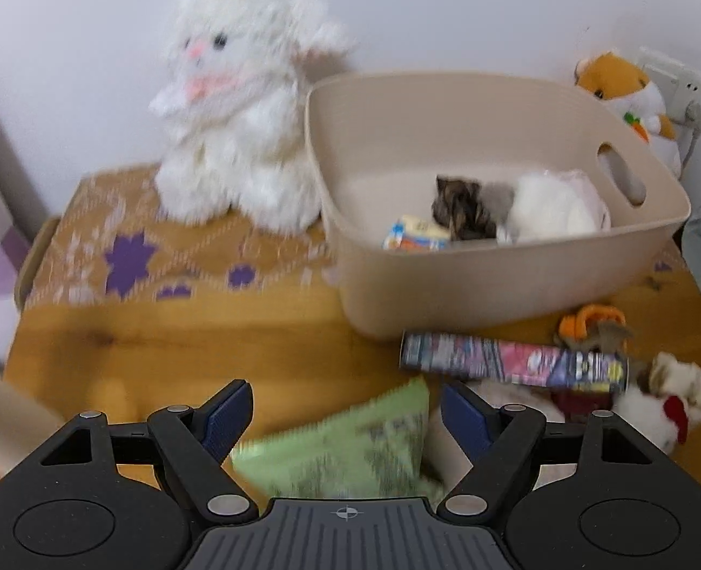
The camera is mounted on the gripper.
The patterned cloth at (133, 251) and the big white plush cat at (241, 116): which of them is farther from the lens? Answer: That would be the patterned cloth.
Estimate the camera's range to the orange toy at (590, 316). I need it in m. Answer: It's roughly 0.313 metres from the lens.
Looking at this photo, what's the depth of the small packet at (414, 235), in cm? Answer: Roughly 37.5 centimetres from the viewpoint.
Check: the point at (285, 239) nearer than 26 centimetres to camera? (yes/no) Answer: no
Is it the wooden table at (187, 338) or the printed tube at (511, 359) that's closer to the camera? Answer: Should be the printed tube.
